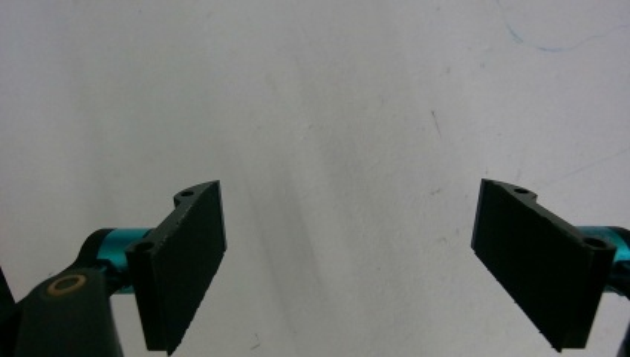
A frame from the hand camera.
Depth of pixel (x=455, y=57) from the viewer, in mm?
189 millimeters
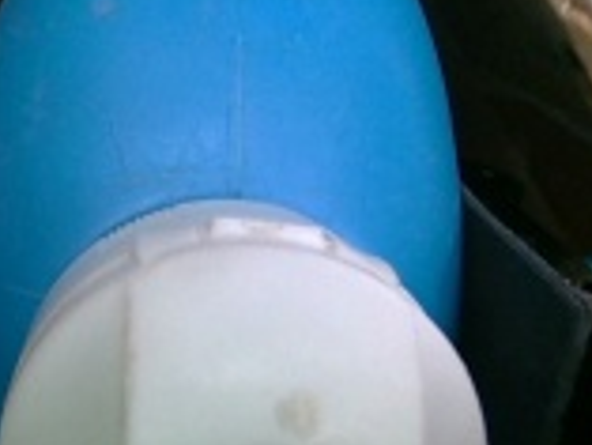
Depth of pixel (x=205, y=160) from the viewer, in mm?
77 millimeters
